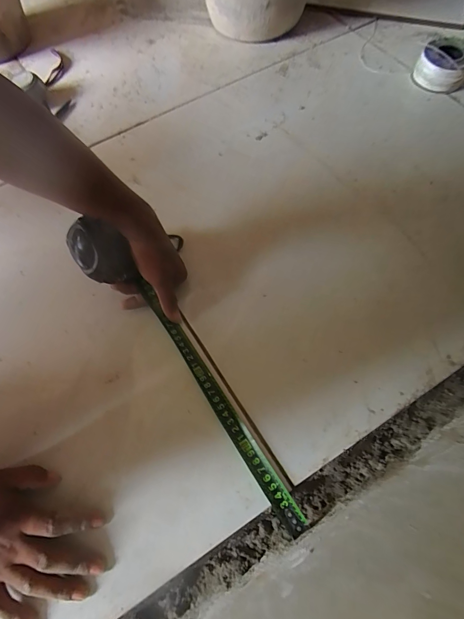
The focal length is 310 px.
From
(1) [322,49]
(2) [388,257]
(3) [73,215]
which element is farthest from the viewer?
(1) [322,49]

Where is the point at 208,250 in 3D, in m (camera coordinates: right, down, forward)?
(-0.037, -0.084, 0.469)

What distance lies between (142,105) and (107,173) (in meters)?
0.380

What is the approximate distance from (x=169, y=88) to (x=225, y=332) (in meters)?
0.517

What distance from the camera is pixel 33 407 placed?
14.12 inches

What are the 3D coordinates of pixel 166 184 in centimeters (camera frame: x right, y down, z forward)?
(-11.1, -20.6, 53.7)

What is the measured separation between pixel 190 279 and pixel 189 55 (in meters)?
0.531

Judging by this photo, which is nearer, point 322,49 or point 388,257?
point 388,257

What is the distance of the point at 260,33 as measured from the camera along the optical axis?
2.281 feet

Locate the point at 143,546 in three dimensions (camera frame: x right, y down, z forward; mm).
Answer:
(-90, 241, 297)

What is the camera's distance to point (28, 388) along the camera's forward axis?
0.369 metres

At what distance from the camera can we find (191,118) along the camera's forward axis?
23.33 inches

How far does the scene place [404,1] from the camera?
0.869m

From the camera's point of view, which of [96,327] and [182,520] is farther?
[96,327]

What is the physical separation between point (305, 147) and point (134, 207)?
0.357m

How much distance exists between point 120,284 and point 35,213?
0.768ft

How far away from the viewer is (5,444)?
337 millimetres

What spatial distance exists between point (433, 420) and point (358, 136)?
1.554 ft

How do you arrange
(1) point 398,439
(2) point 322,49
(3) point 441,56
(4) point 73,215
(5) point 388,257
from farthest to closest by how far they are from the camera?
(2) point 322,49 → (3) point 441,56 → (4) point 73,215 → (5) point 388,257 → (1) point 398,439

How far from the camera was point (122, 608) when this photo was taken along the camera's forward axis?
274 millimetres

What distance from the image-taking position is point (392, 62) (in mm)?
676

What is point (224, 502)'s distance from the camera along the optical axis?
31.6cm

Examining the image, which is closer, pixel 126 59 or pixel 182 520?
pixel 182 520
